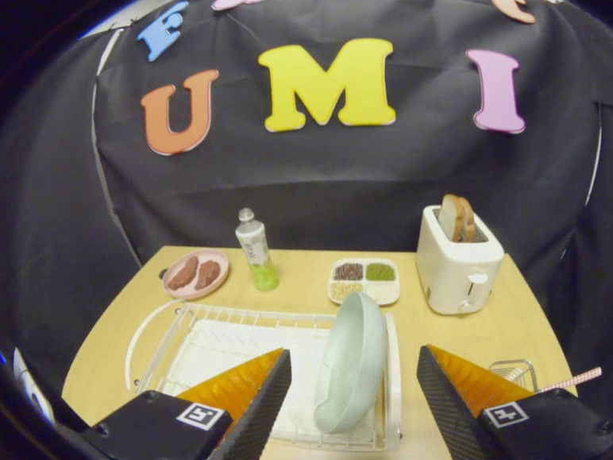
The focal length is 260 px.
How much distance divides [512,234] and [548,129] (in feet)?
1.39

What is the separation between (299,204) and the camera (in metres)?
0.71

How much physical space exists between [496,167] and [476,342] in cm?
53.1

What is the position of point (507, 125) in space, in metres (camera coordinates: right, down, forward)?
(0.507, -0.349, 0.467)

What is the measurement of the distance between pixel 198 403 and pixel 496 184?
0.79 metres

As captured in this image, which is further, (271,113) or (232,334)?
(271,113)

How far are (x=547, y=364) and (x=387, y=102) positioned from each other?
2.453 feet

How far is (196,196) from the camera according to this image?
74.5 cm

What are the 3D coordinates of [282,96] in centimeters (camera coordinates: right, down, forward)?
(-8.0, -39.1, 56.9)

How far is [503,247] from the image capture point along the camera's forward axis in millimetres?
646

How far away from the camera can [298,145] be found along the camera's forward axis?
0.63 m

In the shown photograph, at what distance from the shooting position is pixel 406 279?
1.800 ft

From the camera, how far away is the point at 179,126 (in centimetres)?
63.6

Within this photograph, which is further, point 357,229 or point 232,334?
point 357,229

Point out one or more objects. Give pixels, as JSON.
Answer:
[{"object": "white wire dish rack", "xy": [198, 342]}, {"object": "pink patterned handle", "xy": [572, 380]}, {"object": "pale green plate", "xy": [351, 362]}, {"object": "small wire basket", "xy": [514, 373]}]

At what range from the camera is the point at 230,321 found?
468 millimetres

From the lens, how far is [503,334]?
1.117 feet

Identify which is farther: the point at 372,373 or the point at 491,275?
the point at 491,275
